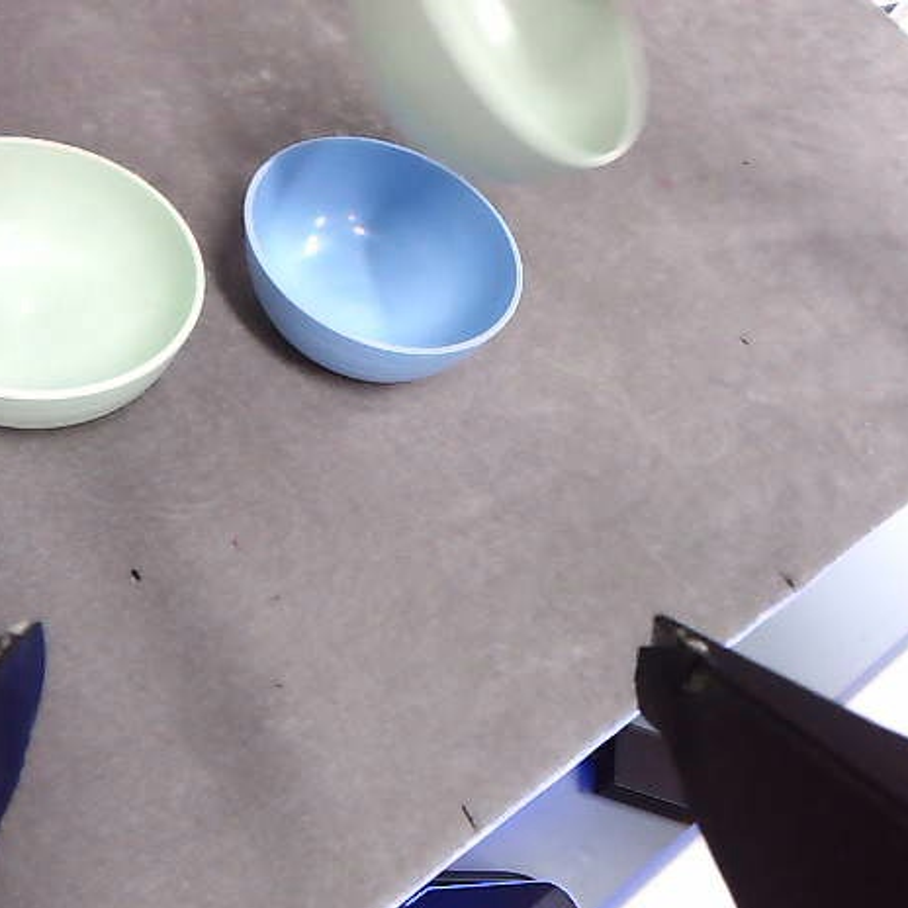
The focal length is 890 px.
Q1. Is the gripper lined up with the blue bowl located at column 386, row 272 to within 4 cm? Write 1 for yes and 0 for no.
A1. 1

Q2. How far from the camera would you say the blue bowl is?
A2. about 47.1 cm

